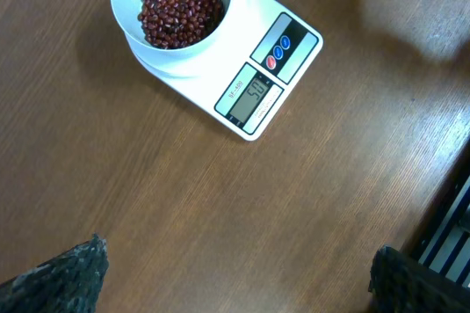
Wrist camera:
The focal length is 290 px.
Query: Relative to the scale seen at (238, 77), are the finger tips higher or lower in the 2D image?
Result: In the 2D image, the finger tips appear lower than the scale seen at (238, 77).
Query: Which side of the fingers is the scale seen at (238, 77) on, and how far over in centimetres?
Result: I'd say 0.6 cm left.
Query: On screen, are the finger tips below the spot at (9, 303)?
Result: No.
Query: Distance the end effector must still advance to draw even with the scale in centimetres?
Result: About 26.9 cm, forward only.
